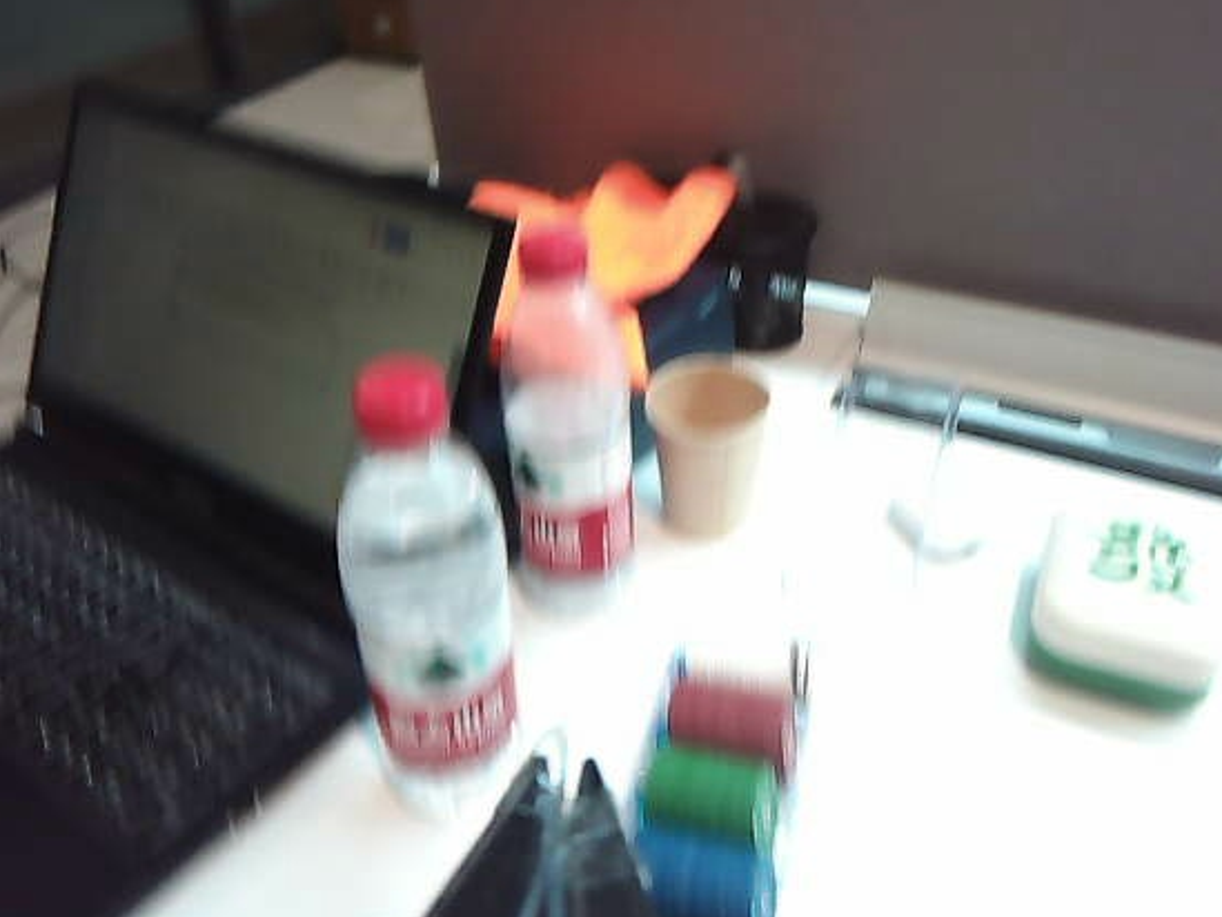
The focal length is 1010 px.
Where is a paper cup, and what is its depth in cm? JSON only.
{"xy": [706, 441], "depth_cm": 55.6}
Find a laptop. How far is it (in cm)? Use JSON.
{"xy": [174, 484], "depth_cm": 59.9}
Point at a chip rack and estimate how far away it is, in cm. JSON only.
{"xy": [717, 804], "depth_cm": 42.5}
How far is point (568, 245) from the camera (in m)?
0.45
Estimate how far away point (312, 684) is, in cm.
49.5
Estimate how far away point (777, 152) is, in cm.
77.1
